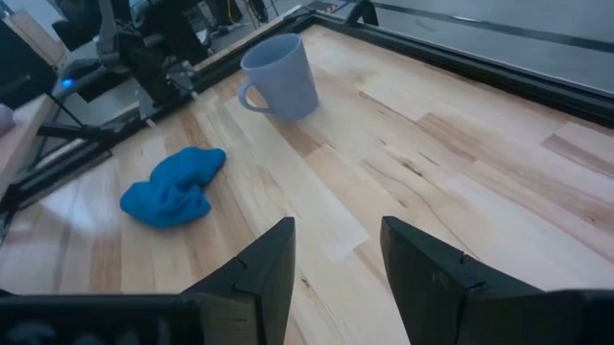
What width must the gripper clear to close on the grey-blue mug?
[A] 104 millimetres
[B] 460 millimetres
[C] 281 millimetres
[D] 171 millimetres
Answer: A
